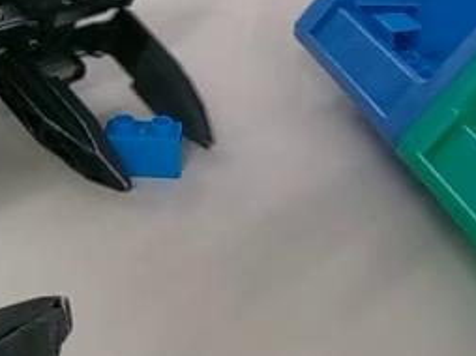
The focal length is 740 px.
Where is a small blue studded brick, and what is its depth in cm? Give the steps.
Position in the image: (148, 148)
Edges: (113, 146), (182, 146)
Span in pixels = 182 - 113 = 69 px
Actual span ≈ 2.8 cm
Distance from the camera = focal length · actual span / span in pixels = 740 · 2.8 / 69 = 30.0 cm
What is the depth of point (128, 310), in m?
0.254
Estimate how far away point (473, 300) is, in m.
0.263
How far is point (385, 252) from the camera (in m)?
0.283
